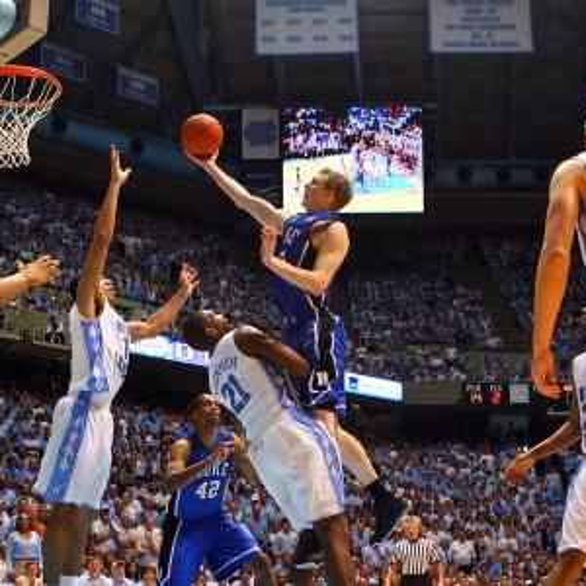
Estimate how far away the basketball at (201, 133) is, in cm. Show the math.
Edges: (201, 112), (201, 159)
Real size ≈ 29.8 cm
Apparent size = 159 - 112 = 47 px
Focal length ≈ 1090 px
Distance = focal length × real size / apparent size = 1090 × 29.8 / 47 = 691.1 cm
